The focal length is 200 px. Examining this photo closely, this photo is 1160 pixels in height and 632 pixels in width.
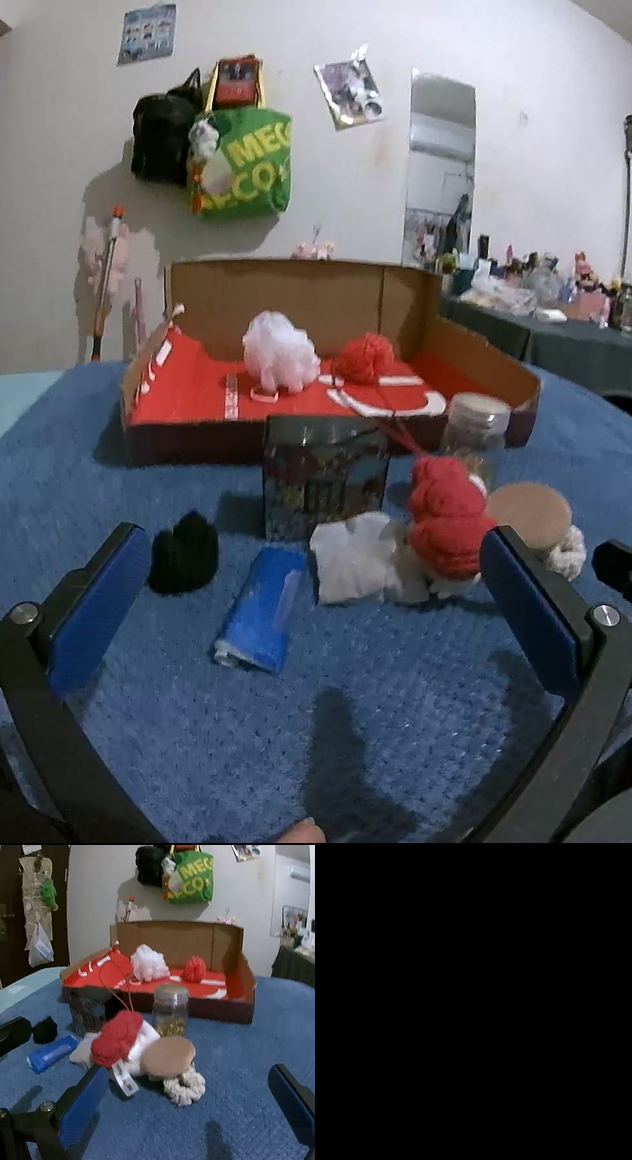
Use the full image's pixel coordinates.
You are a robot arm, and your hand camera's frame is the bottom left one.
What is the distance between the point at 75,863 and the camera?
132.1 centimetres

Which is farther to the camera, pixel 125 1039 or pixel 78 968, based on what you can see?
pixel 78 968

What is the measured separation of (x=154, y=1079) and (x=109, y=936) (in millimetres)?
1544

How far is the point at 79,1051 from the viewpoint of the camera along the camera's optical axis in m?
0.21

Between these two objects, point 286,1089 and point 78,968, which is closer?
point 286,1089

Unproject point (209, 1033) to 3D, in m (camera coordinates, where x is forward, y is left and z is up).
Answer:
(0.265, -0.072, -0.044)

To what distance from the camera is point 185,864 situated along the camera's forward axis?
100.3 centimetres

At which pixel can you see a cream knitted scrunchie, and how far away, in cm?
(185, 1086), 16.7 cm

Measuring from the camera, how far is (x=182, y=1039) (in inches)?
7.59

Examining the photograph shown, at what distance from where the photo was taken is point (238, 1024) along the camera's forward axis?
0.928 feet

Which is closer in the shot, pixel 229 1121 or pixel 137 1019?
pixel 229 1121

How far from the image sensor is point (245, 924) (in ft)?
3.92

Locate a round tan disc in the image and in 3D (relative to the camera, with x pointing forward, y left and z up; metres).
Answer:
[168,1053], at (0.179, -0.010, -0.048)

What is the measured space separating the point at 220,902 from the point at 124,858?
839mm

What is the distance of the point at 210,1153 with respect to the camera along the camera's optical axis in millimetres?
112

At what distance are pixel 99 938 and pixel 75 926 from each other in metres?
0.30

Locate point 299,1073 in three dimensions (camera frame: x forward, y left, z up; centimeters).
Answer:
(17.3, -16.4, -8.4)

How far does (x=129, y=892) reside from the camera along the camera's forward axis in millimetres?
1334

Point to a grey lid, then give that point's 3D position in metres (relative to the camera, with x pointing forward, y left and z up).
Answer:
(171, 992), at (0.209, -0.015, 0.011)

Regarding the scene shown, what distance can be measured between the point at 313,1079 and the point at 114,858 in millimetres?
1744
